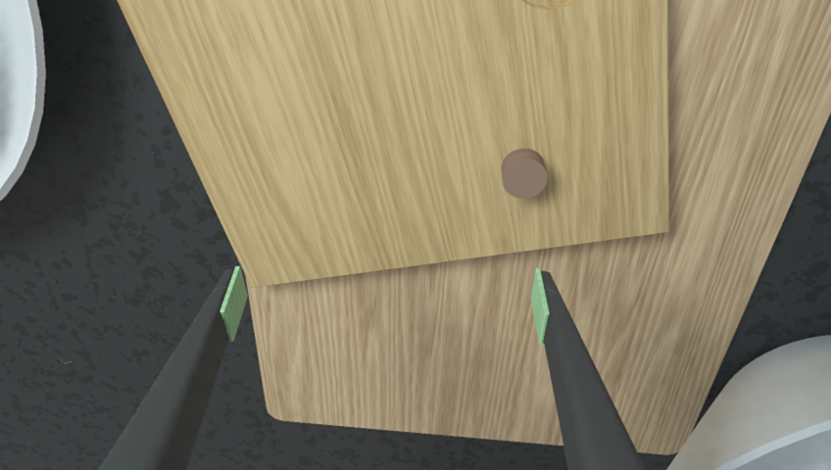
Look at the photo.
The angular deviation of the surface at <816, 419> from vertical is 31°.
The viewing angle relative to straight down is 34°.
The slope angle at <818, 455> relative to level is 0°.
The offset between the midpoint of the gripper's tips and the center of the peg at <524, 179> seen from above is 4 centimetres.
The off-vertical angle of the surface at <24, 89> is 56°.
